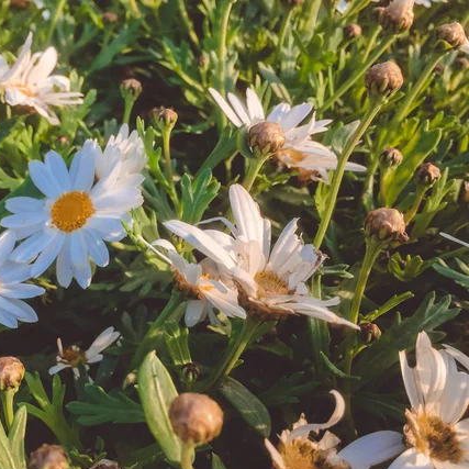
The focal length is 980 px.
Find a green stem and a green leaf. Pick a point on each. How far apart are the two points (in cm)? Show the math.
Green stem: at (342, 169), depth ≈ 28.7 cm
Green leaf: at (158, 404), depth ≈ 23.9 cm
Gap in the image plane ≈ 8.2 cm
Depth gap = 28.7 − 23.9 = 4.8 cm
Straight-line distance = √(gap in the image plane² + depth gap²) = √(8.2² + 4.8²) = 9.5 cm
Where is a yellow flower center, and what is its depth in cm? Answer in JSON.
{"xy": [433, 437], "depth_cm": 25.6}
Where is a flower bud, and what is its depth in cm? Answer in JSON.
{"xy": [196, 419], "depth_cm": 21.6}
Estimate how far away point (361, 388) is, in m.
0.30
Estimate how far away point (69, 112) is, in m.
0.37
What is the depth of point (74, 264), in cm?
30.5
